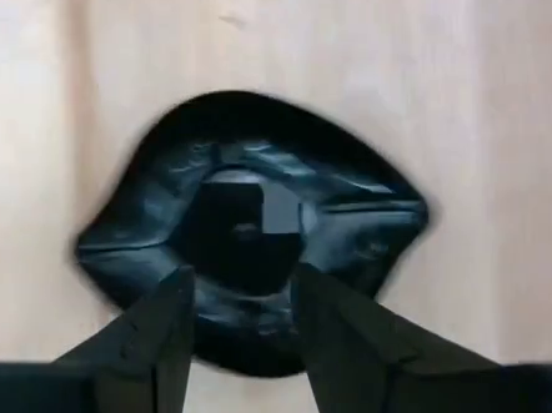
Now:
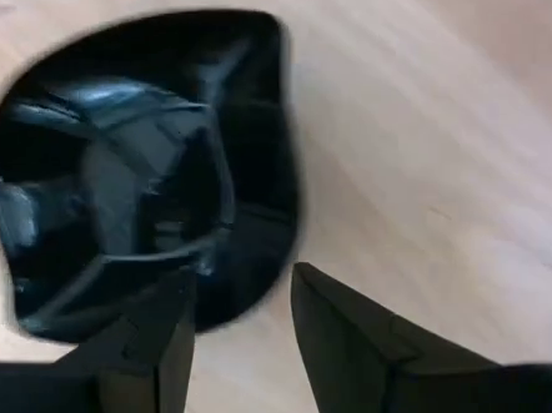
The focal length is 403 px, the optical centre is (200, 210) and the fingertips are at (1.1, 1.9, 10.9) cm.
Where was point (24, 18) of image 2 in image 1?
[247, 40]
